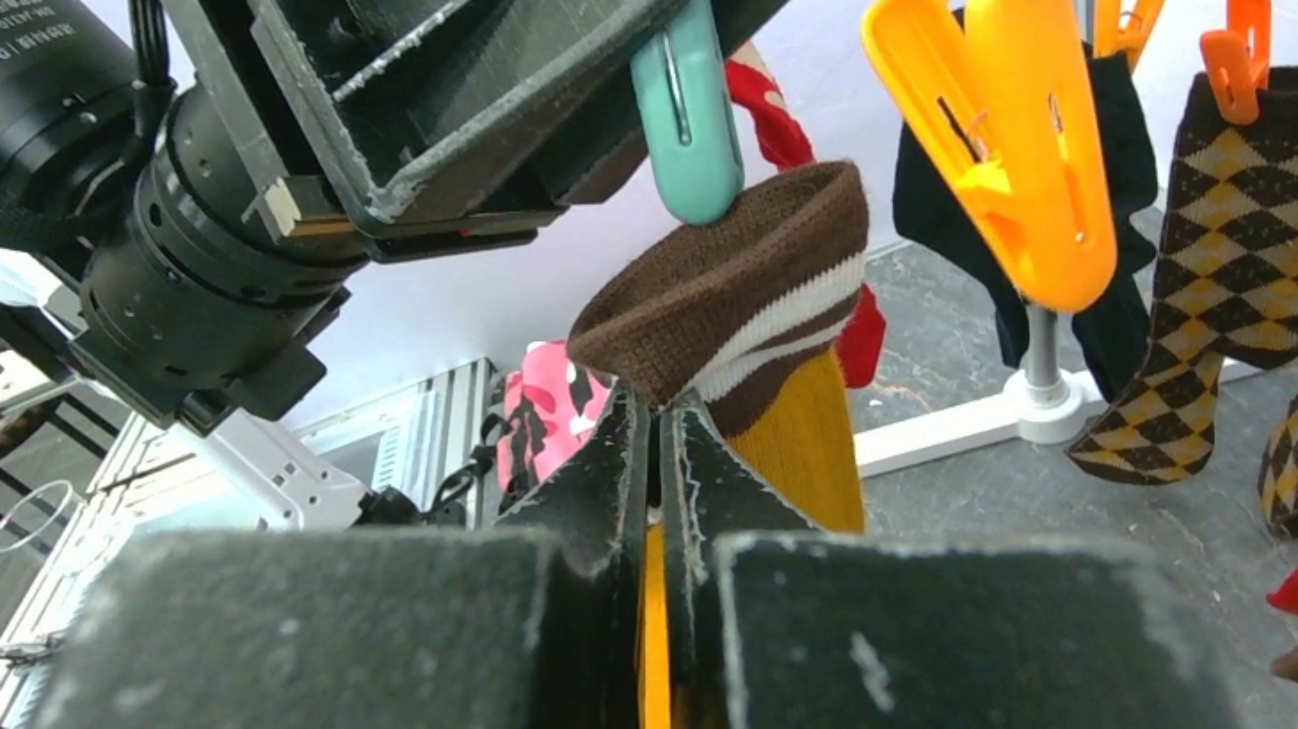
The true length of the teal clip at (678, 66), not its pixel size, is 32 millimeters.
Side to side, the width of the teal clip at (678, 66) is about 15 millimeters.
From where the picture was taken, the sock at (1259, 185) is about 370 millimeters away.
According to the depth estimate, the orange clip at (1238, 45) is 319 millimeters from the camera.
